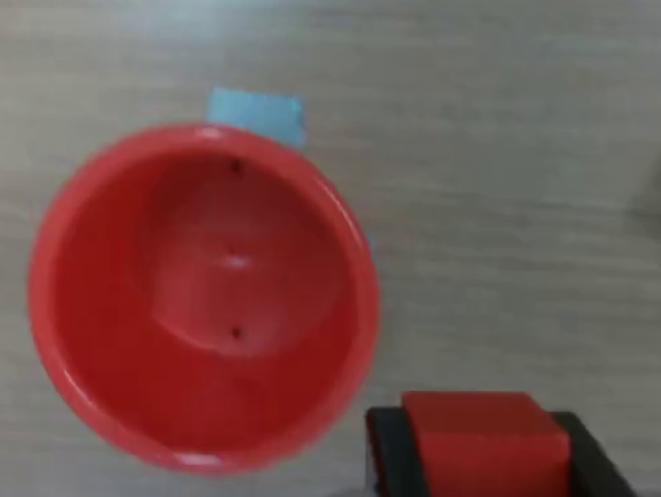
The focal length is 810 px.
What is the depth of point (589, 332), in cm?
28.8
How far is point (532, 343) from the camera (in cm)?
29.0
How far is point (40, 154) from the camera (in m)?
0.29
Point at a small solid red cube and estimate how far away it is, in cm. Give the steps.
Position in the image: (487, 444)
Edge pixels: (417, 444), (568, 444)
Apparent span = 568 − 417 = 151 px
Actual span ≈ 2.5 cm
Depth = focal length × actual span / apparent span = 810 × 2.5 / 151 = 13.4 cm
